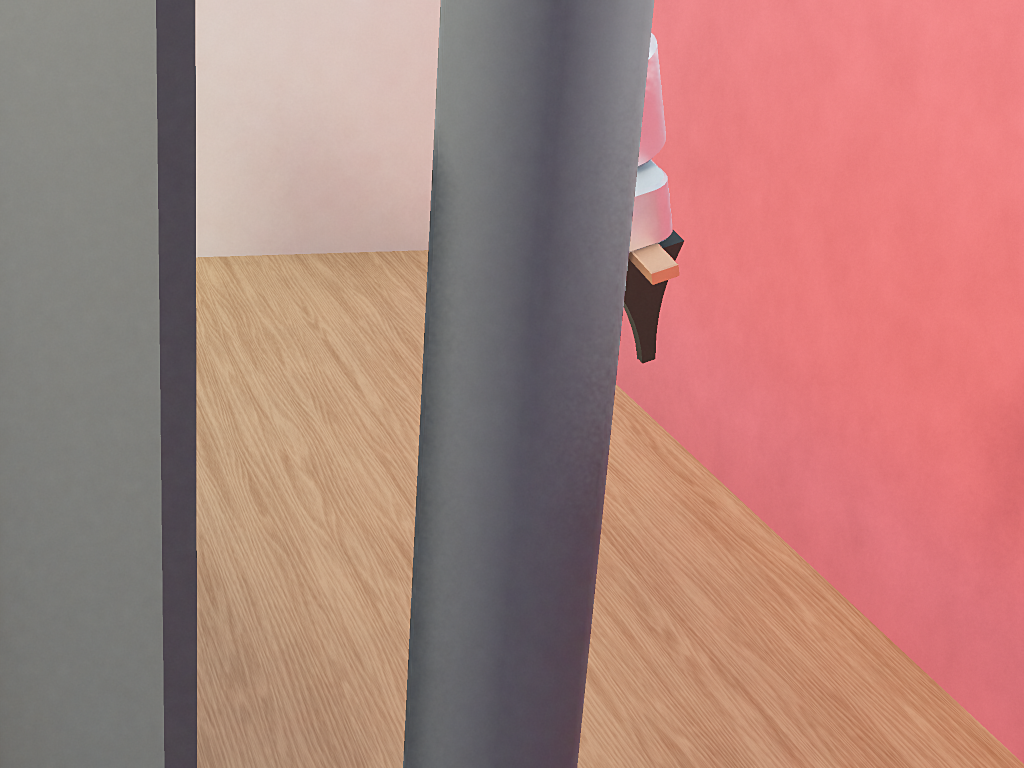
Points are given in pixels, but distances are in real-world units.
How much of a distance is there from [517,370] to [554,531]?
0.133 feet

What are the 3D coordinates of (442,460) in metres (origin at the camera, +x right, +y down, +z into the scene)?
(-0.015, 0.017, 0.345)

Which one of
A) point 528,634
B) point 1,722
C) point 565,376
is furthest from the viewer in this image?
point 1,722

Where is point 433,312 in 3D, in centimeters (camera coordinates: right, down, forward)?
(-1.7, -1.5, 33.8)

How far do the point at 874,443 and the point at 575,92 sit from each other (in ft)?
3.014

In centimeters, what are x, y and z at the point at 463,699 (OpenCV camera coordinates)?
(-1.1, 7.3, 36.3)

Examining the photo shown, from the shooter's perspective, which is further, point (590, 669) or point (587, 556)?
point (590, 669)

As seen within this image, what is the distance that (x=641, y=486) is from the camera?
1.168 m

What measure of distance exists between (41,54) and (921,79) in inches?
32.20

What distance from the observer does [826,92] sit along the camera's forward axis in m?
1.217

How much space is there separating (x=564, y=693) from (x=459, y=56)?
15.1cm

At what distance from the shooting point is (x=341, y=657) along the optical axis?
0.915 m

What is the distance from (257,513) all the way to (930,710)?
18.29 inches

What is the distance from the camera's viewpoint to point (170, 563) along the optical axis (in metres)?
0.353

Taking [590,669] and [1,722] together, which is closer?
[1,722]

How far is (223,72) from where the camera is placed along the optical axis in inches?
61.39

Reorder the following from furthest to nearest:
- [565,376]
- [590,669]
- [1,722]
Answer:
[590,669] > [1,722] > [565,376]

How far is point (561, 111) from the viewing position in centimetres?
30.8

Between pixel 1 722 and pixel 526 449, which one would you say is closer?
pixel 526 449

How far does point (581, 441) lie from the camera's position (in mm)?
342

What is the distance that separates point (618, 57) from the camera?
1.017 feet

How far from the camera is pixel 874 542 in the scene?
119.0 centimetres

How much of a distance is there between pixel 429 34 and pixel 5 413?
116.9 cm
